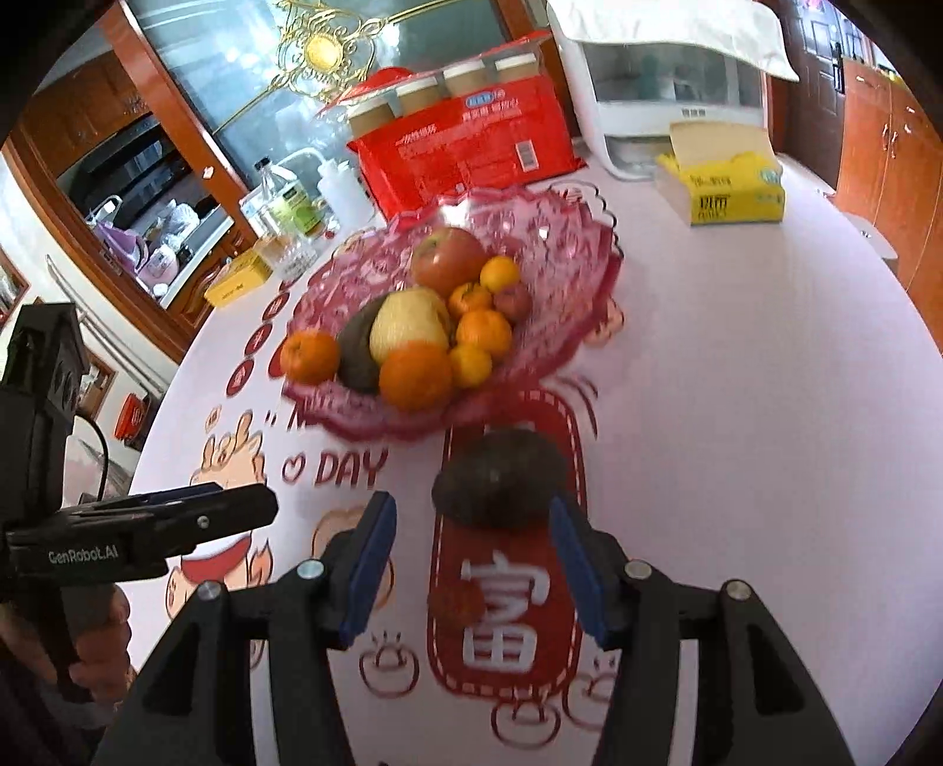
Input: where is the avocado relative to the camera? answer as x, y, z in meters, using x right, y down, z forward.
Output: (0.013, 0.035, 0.175)
